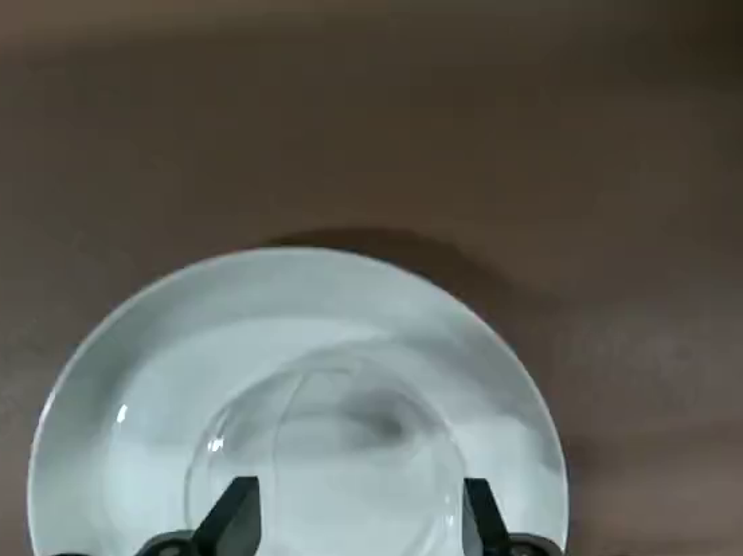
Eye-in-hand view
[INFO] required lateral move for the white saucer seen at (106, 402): left
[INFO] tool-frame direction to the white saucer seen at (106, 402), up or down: up
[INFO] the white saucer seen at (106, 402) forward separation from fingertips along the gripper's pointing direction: 0.029 metres
